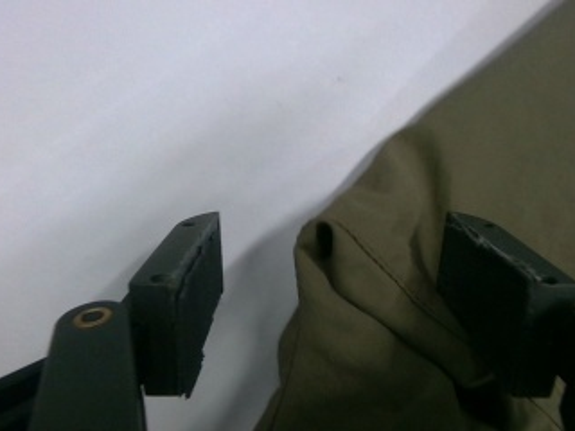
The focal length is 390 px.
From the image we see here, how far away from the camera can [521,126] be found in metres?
0.126

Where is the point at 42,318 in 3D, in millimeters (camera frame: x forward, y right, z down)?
(112, -69, 29)

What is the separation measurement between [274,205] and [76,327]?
73 mm

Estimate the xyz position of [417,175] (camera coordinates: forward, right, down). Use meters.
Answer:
(0.109, 0.037, -0.011)

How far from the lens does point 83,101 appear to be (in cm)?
13.8

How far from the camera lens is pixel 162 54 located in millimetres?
148

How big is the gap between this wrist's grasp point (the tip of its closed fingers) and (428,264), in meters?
0.028

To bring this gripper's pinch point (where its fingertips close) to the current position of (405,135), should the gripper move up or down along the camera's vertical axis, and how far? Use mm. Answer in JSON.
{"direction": "up", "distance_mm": 32}

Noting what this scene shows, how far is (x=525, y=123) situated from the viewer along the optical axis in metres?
0.127

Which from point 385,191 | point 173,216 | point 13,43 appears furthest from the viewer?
point 13,43

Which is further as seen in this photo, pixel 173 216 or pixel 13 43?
pixel 13 43

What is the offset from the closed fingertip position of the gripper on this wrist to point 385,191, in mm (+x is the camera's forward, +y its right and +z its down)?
(-10, 13, -14)

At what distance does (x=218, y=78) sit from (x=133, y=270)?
7.5 centimetres

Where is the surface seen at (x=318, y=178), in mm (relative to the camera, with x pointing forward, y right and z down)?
(132, 11, -12)

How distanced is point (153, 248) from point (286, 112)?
0.066 m

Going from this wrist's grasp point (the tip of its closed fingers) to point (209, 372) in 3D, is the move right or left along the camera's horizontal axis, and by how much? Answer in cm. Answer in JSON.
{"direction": "left", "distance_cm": 3.4}

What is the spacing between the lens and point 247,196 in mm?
128

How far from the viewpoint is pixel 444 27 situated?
0.525 feet

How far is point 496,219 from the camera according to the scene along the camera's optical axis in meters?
0.107

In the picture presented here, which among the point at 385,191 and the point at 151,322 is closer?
the point at 151,322

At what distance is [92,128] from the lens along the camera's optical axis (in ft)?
0.442

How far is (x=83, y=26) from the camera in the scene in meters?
0.151

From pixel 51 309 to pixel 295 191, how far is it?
0.263 feet

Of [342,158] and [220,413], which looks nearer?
[220,413]

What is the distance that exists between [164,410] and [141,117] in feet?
0.308

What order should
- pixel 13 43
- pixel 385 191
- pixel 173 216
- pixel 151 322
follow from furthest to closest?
1. pixel 13 43
2. pixel 173 216
3. pixel 385 191
4. pixel 151 322

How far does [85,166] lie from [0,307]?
0.048 m
